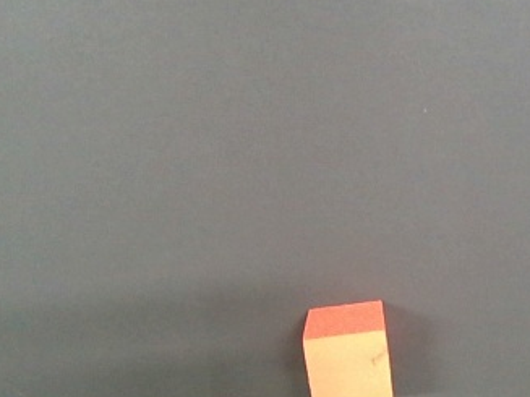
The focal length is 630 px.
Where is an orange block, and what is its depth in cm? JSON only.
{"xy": [350, 357], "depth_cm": 46.2}
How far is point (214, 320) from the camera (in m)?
0.519
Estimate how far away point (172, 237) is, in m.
0.504
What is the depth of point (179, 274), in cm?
51.1
